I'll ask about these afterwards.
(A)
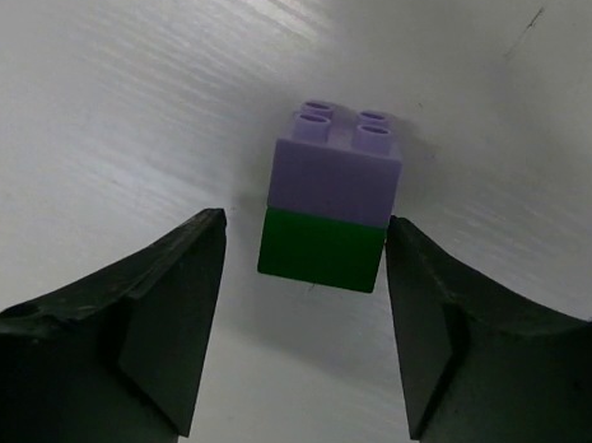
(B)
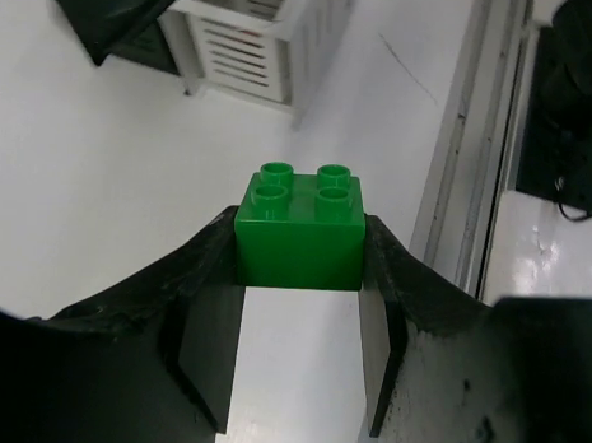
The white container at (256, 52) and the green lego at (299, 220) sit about 30 cm from each other.
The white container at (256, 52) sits 40 cm from the camera.
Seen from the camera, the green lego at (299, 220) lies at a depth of 12 cm.
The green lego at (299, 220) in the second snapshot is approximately 3 cm in width.
